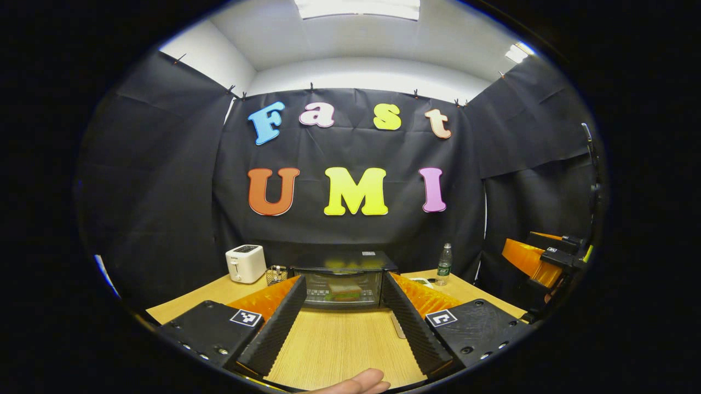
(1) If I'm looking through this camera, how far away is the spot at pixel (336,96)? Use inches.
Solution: About 39.7 inches
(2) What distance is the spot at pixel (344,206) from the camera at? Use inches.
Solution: About 36.4 inches
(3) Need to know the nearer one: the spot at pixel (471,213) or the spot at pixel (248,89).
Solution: The spot at pixel (471,213)
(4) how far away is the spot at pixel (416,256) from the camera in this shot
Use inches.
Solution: About 35.2 inches
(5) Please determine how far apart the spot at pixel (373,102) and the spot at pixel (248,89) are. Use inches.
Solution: About 48.6 inches
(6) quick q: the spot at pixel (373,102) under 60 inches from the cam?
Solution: Yes
